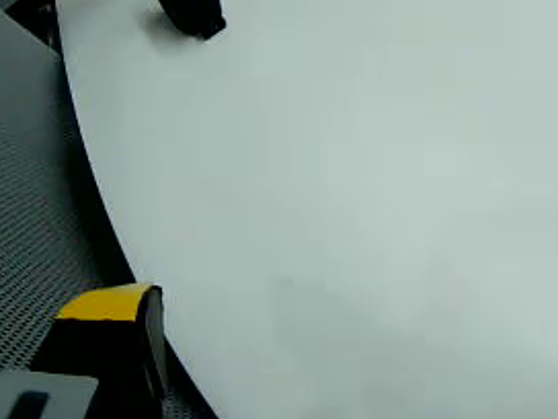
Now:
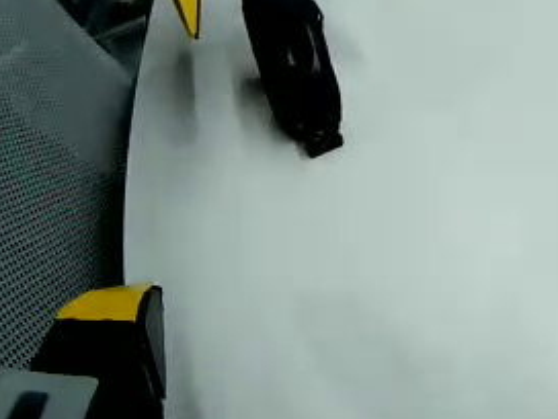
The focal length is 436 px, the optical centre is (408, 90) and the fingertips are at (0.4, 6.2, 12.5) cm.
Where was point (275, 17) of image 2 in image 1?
out of view
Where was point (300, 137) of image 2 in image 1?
[196, 32]
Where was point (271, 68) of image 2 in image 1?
out of view
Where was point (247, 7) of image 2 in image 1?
out of view
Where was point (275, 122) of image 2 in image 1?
[176, 34]
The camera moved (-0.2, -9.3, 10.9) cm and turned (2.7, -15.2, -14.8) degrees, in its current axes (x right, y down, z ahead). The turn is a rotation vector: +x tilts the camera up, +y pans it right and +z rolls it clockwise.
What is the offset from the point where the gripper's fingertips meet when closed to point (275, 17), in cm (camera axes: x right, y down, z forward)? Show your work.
Match in image 1: out of view, so can't triangulate
Estimated depth ≈ 23.9 cm
Right of the camera ≈ -7.6 cm
Down from the camera ≈ -4.1 cm
Offset = (right, down, depth) - fingertips = (-7.6, -4.1, 23.9) - (0.4, 6.2, 12.5) = (-8.0, -10.3, 11.4) cm
Between the fingers? no
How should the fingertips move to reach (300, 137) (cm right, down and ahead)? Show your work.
Match in image 1: (196, 32)
Lens distortion: too large to triangulate
Estimated depth ≈ 26.3 cm
Right of the camera ≈ -6.7 cm
Down from the camera ≈ 2.9 cm
Offset = (right, down, depth) - fingertips = (-6.7, 2.9, 26.3) - (0.4, 6.2, 12.5) = (-7.1, -3.3, 13.8) cm
Between the fingers? no
